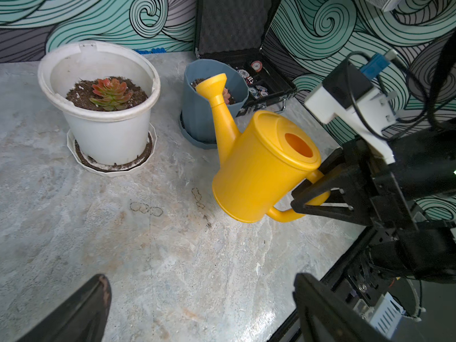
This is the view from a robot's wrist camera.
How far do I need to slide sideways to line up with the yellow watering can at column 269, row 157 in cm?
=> Something like 7.3 cm to the right.
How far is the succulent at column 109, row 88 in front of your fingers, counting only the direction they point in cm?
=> That'd be 28.0 cm.
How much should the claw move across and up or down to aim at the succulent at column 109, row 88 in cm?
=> That's 15.2 cm to the left and 6.3 cm up.
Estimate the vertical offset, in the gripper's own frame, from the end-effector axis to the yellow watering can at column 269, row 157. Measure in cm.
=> Approximately 0.9 cm up.
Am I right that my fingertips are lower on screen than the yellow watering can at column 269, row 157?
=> Yes.
